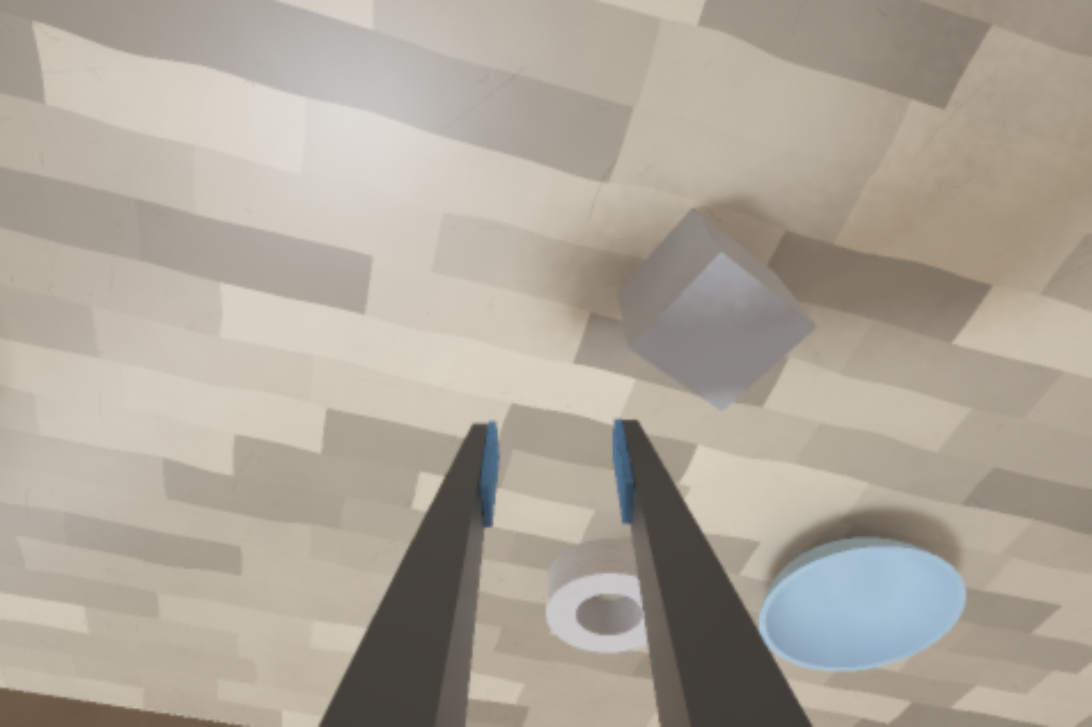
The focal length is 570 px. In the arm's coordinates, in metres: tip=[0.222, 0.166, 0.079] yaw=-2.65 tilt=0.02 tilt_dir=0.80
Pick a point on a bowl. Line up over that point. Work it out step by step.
Bowl: pixel (861, 604)
Spot straight below the gripper: (556, 326)
Offset right in the image ~ 0.150 m
Offset up in the image ~ -0.160 m
Image right, in the arm's axes = (cos(yaw), sin(yaw)) = (cos(-2.65), sin(-2.65)) = (-0.882, -0.472)
Image up, in the arm's axes = (-sin(yaw), cos(yaw)) = (0.472, -0.882)
Move = offset right * image right + offset up * image up = 0.150 * (-0.882, -0.472) + (-0.160) * (0.472, -0.882) = (-0.208, 0.070) m
Target = tip + move = (0.222, 0.166) + (-0.208, 0.070) = (0.014, 0.236) m
Length of the move = sqrt((-0.208)**2 + 0.070**2) = 0.219 m
Lined up already (within 0.02 m)? 0.219 >= 0.02, so no
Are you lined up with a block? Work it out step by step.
Block: pixel (710, 313)
Spot straight below the gripper: (556, 326)
Offset right in the image ~ 0.046 m
Offset up in the image ~ 0.026 m
Image right, in the arm's axes = (cos(yaw), sin(yaw)) = (cos(-2.65), sin(-2.65)) = (-0.882, -0.472)
Image up, in the arm's axes = (-sin(yaw), cos(yaw)) = (0.472, -0.882)
Move = offset right * image right + offset up * image up = 0.046 * (-0.882, -0.472) + 0.026 * (0.472, -0.882) = (-0.028, -0.045) m
Target = tip + move = (0.222, 0.166) + (-0.028, -0.045) = (0.194, 0.121) m
Length of the move = sqrt((-0.028)**2 + (-0.045)**2) = 0.053 m
Lined up (within 0.02 m)? 0.053 >= 0.02, so no
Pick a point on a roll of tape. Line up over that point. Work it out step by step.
Roll of tape: pixel (597, 615)
Spot straight below the gripper: (556, 326)
Offset right in the image ~ 0.018 m
Offset up in the image ~ -0.163 m
Image right, in the arm's axes = (cos(yaw), sin(yaw)) = (cos(-2.65), sin(-2.65)) = (-0.882, -0.472)
Image up, in the arm's axes = (-sin(yaw), cos(yaw)) = (0.472, -0.882)
Move = offset right * image right + offset up * image up = 0.018 * (-0.882, -0.472) + (-0.163) * (0.472, -0.882) = (-0.093, 0.135) m
Target = tip + move = (0.222, 0.166) + (-0.093, 0.135) = (0.129, 0.301) m
Length of the move = sqrt((-0.093)**2 + 0.135**2) = 0.164 m
Lined up already (within 0.02 m)? 0.164 >= 0.02, so no
